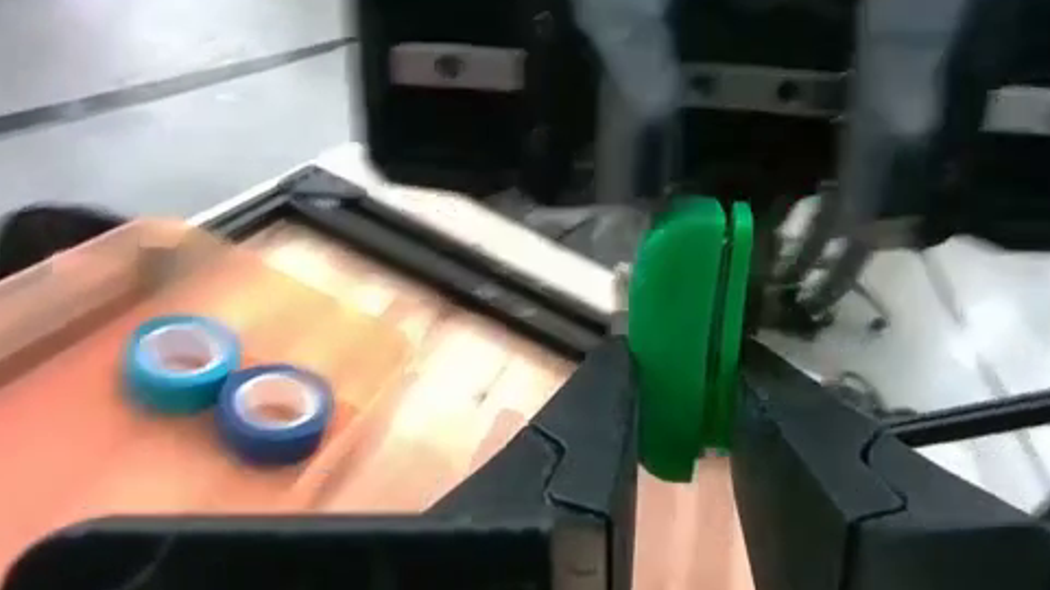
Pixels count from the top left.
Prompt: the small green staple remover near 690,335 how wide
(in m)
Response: It's about 0.015 m across.

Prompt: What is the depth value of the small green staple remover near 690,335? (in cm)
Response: Roughly 9.4 cm from the viewpoint.

